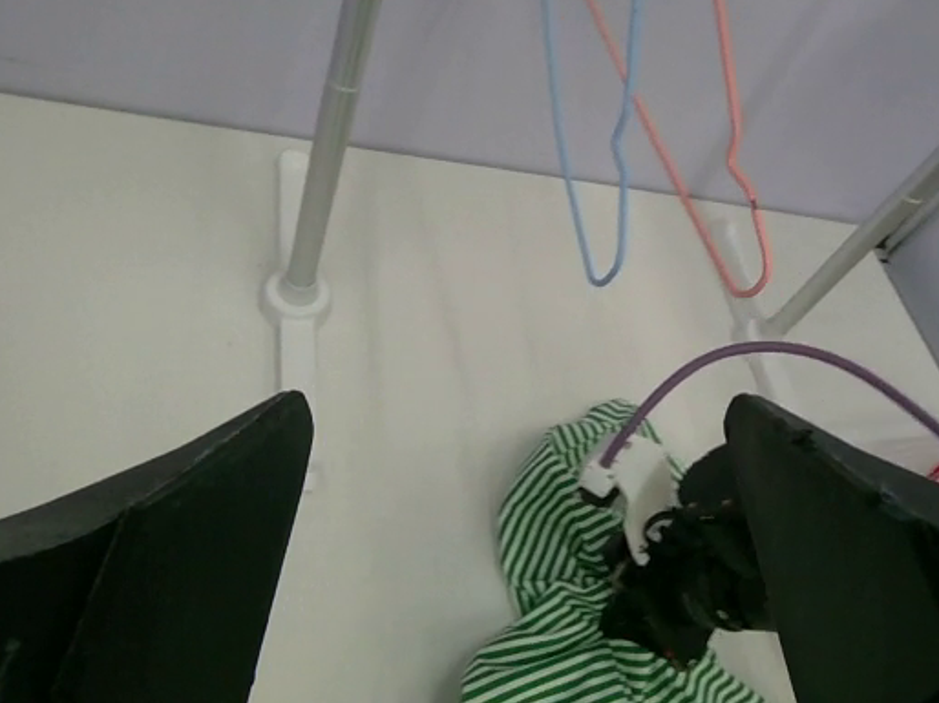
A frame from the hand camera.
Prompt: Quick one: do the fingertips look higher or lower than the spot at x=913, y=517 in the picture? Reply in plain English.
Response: In the picture, the fingertips appear higher than the spot at x=913, y=517.

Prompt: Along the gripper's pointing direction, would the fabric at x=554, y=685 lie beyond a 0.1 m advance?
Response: No.

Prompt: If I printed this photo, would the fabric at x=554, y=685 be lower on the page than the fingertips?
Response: Yes.

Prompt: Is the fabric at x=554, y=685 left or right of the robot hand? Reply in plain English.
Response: With the gripper as reference, the fabric at x=554, y=685 sits to the right.

